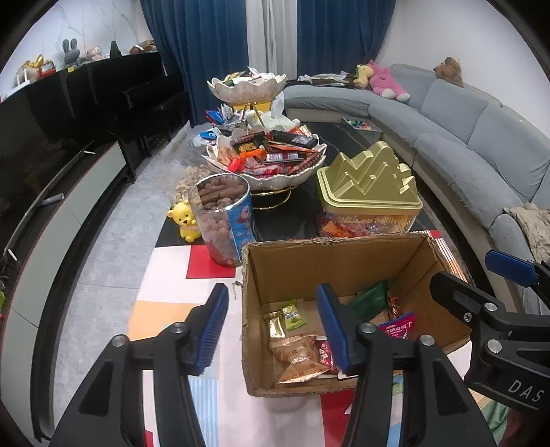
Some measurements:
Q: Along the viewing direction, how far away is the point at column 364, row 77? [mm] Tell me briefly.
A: About 1720 mm.
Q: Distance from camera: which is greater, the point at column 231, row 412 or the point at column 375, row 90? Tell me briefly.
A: The point at column 375, row 90 is more distant.
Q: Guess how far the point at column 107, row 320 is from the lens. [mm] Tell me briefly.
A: Somewhere near 675 mm.
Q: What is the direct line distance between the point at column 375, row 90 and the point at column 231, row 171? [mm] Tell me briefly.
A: Around 2165 mm.
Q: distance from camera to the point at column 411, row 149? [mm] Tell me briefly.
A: I'd say 1072 mm.
